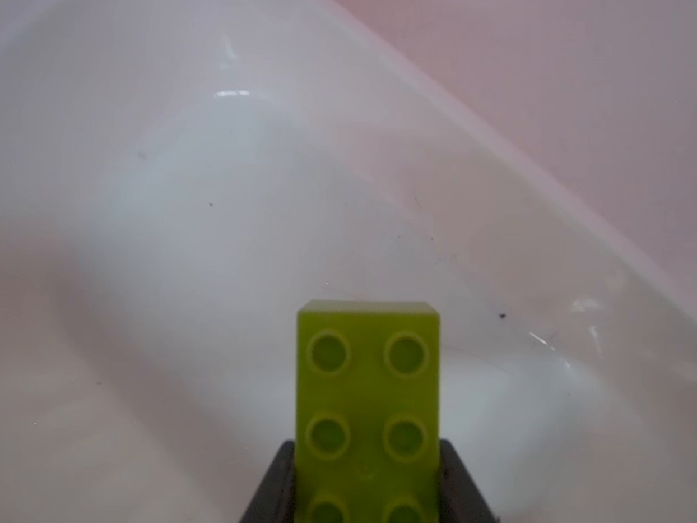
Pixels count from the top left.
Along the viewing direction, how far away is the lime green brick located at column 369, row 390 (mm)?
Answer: 77 mm.
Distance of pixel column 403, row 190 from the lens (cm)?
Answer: 16.7 cm.
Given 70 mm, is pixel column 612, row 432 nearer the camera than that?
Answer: No.
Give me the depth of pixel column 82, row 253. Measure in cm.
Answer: 15.9 cm.
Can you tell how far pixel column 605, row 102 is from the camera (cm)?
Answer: 17.2 cm.
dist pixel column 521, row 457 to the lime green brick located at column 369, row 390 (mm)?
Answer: 109 mm.
